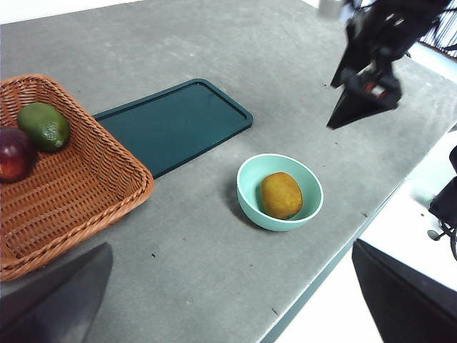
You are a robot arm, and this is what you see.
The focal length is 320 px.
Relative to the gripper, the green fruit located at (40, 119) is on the left.
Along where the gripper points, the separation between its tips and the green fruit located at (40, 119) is 31.9 centimetres.
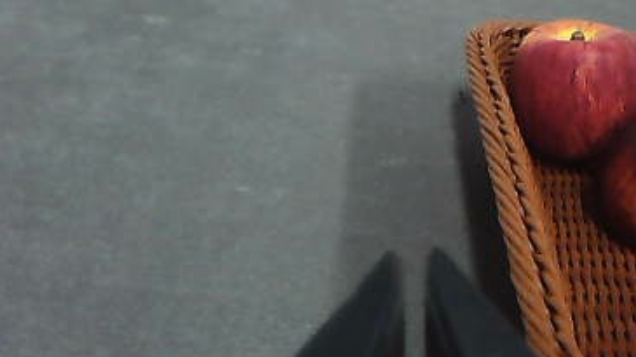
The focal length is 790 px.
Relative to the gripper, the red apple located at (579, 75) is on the right.
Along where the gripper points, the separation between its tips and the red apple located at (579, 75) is 25.3 centimetres.
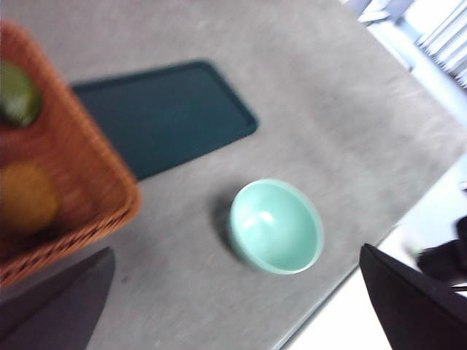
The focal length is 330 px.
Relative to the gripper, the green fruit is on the left.
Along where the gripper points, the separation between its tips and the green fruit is 24.4 centimetres.
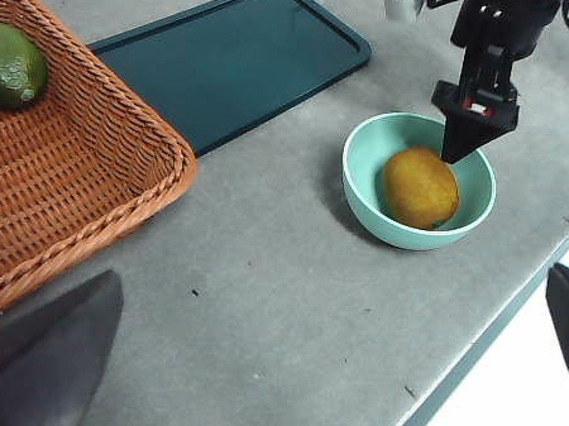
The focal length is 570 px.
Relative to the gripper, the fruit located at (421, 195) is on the right.
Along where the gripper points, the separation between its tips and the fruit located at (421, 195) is 29.5 centimetres.
